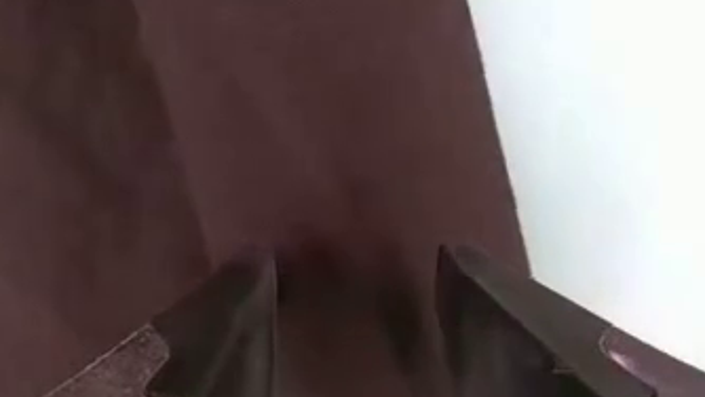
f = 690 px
At what distance from the camera does the point at (674,381) appear?
A: 6.7 cm
B: 13.3 cm
C: 9.5 cm
A
Give the depth of the point at (199,262) relative to the camera.
A: 15.1 cm
B: 23.9 cm
C: 9.6 cm
A
Say the depth of the point at (602,227).
A: 10.8 cm
B: 17.1 cm
B
Which sits closer to the camera, the point at (668,368) or the point at (484,17), in this frame?
A: the point at (668,368)
B: the point at (484,17)
A
Tell me: the point at (579,100) or the point at (545,383), which is nearer the camera?
A: the point at (545,383)
B: the point at (579,100)
A
What is the true 3D distance from the point at (579,100) to the point at (668,368)?
A: 11.3 cm
B: 6.7 cm
C: 4.0 cm
D: 19.1 cm
A
